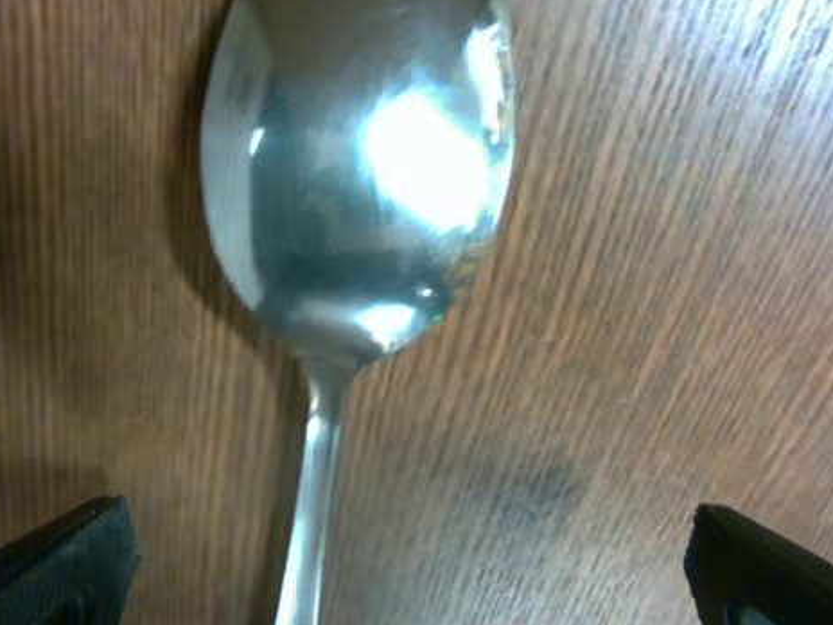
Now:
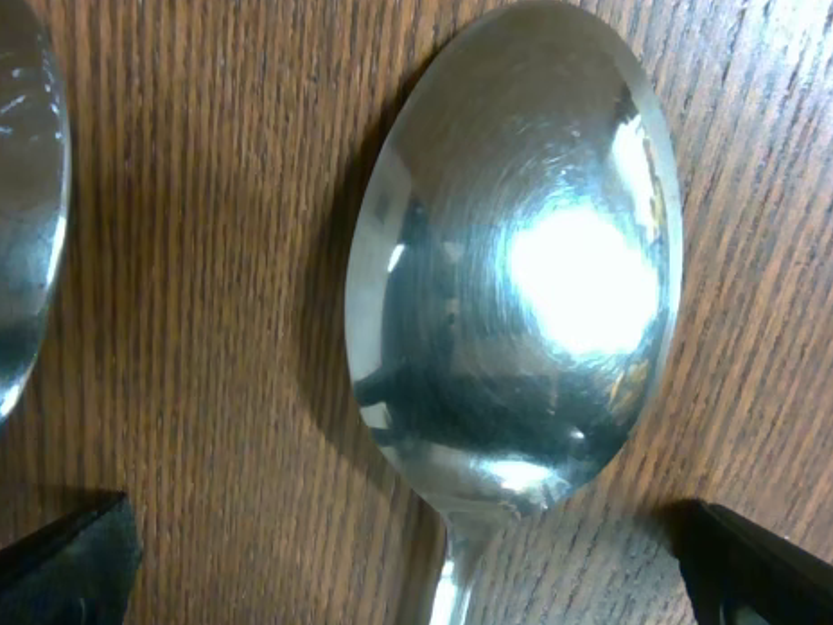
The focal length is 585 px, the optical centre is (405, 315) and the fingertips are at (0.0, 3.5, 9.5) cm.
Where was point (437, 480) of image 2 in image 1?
[306, 338]
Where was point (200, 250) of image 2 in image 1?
[68, 107]
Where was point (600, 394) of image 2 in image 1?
[441, 266]
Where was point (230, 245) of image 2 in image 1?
[99, 103]
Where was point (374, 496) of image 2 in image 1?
[251, 359]
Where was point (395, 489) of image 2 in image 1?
[271, 351]
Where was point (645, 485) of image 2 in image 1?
[500, 349]
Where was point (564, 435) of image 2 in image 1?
[412, 295]
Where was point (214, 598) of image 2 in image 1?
[104, 462]
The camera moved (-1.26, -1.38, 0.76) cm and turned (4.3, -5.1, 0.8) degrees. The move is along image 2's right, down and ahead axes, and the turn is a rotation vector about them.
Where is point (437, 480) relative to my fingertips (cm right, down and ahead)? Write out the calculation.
In image 1: (306, 338)
Lens distortion: small
Corrected for the turn = (306, 338) rotated by (-4.3, 5.1, -0.8) degrees = (359, 383)
Disparity in y = 383 - 480 = -97 px
Pixels from centre = 383 - 315 = 68 px
Depth = (focal length * move down - pixels from centre * move ahead) / disparity = (585 * (-1.38) - 68 * 0.76) / (-97) = (-807.3 - 51.68) / (-97) = -858.98 / (-97) = 8.9 cm
Right of the camera = (x - centre x) * depth / focal length = (437 - 405) * 8.9 / 585 = 0.5 cm
Down from the camera = (y - centre y) * depth / focal length = (480 - 315) * 8.9 / 585 = 2.5 cm
Offset = (right, down, depth) - fingertips = (0.5, 2.5, 8.9) - (0.0, 3.5, 9.5) = (0.5, -1.0, -0.6) cm
If I closed now, would that point be between the fingertips? maybe
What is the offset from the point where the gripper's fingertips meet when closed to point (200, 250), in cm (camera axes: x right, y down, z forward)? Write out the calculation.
In image 1: (68, 107)
Lens distortion: small
Corrected for the turn = (68, 107) rotated by (-4.3, 5.1, -0.8) degrees = (138, 167)
Disparity in y = 167 - 250 = -83 px
Pixels from centre = 167 - 315 = -148 px
Depth = (focal length * move down - pixels from centre * move ahead) / disparity = (585 * (-1.38) - (-148) * 0.76) / (-83) = (-807.3 - (-112.48)) / (-83) = -694.82 / (-83) = 8.4 cm
Right of the camera = (x - centre x) * depth / focal length = (200 - 405) * 8.4 / 585 = -2.9 cm
Down from the camera = (y - centre y) * depth / focal length = (250 - 315) * 8.4 / 585 = -0.9 cm
Offset = (right, down, depth) - fingertips = (-2.9, -0.9, 8.4) - (0.0, 3.5, 9.5) = (-2.9, -4.4, -1.1) cm
If I closed now, would that point be between the fingertips? no
